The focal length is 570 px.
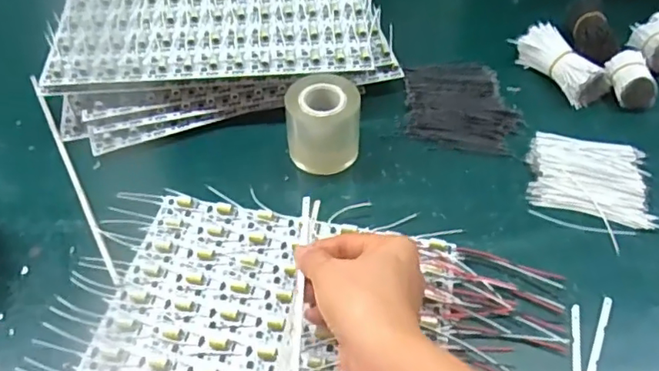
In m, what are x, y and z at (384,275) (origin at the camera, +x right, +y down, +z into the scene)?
(0.032, 0.052, 0.329)

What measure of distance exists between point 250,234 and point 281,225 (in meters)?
0.026

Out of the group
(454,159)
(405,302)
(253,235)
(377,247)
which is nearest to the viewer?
(405,302)

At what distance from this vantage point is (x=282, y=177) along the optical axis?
0.498m

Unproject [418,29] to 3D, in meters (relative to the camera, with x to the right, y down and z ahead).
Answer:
(0.157, -0.274, 1.008)

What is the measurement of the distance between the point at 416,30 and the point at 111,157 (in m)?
0.657

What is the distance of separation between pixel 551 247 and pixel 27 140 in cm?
47.4

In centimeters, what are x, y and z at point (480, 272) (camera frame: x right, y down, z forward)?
(11.4, 6.6, 43.4)

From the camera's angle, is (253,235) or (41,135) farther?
(41,135)

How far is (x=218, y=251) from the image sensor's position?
44.9 cm

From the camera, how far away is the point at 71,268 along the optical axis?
0.443 meters

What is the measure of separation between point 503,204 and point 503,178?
2.7 centimetres

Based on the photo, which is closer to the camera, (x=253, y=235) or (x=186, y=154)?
(x=253, y=235)

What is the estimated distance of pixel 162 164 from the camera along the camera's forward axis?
50.7cm

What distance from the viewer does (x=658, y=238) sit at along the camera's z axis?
0.449 metres

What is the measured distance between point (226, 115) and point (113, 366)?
24.4 cm

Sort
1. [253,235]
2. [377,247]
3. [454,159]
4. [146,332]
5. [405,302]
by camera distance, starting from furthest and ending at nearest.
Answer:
[454,159], [253,235], [146,332], [377,247], [405,302]

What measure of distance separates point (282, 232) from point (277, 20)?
213 millimetres

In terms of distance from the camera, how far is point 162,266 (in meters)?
0.440

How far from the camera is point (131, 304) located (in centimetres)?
42.0

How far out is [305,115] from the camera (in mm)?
465

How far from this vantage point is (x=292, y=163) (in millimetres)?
508
